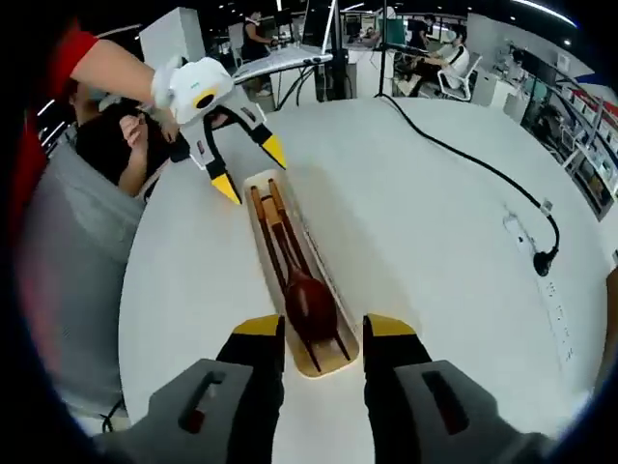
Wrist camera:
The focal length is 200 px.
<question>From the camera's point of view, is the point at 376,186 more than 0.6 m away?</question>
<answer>nope</answer>
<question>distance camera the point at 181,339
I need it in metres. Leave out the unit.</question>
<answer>0.158</answer>
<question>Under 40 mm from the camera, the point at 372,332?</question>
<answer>nope</answer>
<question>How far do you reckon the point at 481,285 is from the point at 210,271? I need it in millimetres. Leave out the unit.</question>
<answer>300</answer>
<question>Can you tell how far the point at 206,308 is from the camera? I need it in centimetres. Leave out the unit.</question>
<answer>18.0</answer>
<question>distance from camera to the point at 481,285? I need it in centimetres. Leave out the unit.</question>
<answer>16.0</answer>
